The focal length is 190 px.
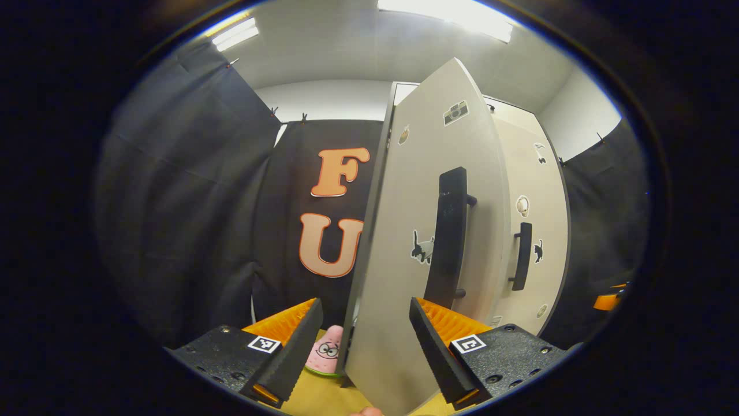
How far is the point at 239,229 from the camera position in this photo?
2.187 ft

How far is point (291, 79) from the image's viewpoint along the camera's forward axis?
1.675m

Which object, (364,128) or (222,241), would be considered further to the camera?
(364,128)

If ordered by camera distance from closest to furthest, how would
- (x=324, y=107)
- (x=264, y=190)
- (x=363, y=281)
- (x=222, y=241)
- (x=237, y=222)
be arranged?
(x=363, y=281)
(x=222, y=241)
(x=237, y=222)
(x=264, y=190)
(x=324, y=107)

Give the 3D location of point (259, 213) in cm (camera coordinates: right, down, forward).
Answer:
(-52.2, 1.6, 77.2)

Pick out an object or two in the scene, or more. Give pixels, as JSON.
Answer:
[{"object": "pink star-shaped toy", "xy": [327, 351]}]

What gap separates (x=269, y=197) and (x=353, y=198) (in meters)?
0.414

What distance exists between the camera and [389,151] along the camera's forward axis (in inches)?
13.98

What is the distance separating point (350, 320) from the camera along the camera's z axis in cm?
27.6

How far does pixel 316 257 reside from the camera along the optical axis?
2.605 ft

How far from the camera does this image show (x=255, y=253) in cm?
73.5

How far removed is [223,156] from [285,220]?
0.451m

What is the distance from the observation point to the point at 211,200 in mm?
503

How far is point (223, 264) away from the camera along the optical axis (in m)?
0.558

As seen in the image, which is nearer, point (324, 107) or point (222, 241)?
point (222, 241)

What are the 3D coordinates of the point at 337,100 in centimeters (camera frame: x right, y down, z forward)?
(-30.7, -121.8, 148.3)

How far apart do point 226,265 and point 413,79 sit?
91.56 inches

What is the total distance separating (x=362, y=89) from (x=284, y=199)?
1.531m
